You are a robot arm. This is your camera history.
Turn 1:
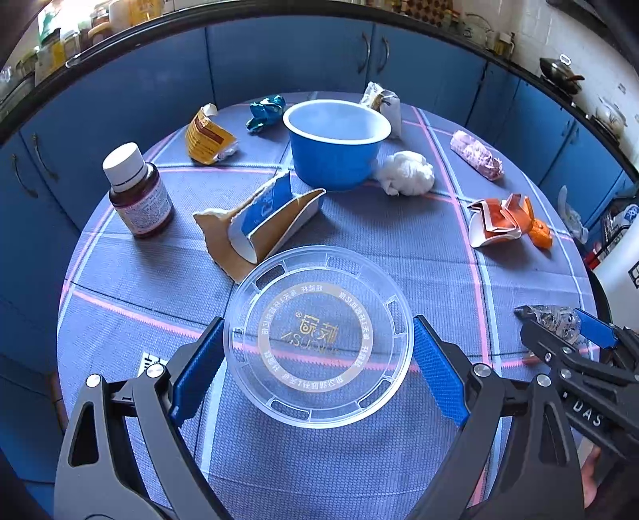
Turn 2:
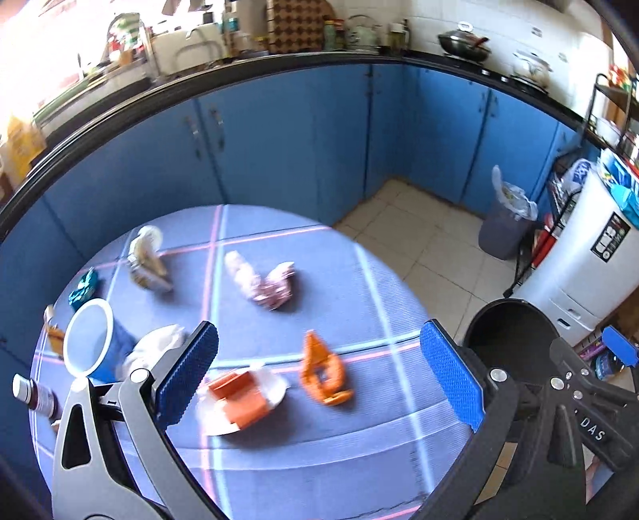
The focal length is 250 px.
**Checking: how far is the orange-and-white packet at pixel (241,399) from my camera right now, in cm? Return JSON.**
{"value_cm": 14.6}

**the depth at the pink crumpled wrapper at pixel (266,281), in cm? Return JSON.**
{"value_cm": 22.3}

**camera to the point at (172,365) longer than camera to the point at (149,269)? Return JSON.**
{"value": false}

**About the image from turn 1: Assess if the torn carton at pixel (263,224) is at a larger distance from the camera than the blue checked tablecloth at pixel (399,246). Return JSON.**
{"value": false}

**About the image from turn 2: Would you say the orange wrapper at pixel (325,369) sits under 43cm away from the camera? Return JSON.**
{"value": true}

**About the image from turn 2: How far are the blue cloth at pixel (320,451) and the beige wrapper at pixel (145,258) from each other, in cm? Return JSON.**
{"value_cm": 25.7}

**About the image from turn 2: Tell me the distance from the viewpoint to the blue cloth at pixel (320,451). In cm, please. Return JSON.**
{"value_cm": 14.4}

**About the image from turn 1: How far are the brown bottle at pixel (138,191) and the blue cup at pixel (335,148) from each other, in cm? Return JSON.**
{"value_cm": 14.1}

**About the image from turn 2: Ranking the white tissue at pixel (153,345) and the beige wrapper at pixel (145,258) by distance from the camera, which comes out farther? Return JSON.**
{"value": "beige wrapper"}

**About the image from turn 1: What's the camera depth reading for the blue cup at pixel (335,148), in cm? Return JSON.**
{"value_cm": 15.7}

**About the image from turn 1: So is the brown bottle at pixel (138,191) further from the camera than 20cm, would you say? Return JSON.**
{"value": false}

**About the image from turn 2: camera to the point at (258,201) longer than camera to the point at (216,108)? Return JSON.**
{"value": true}

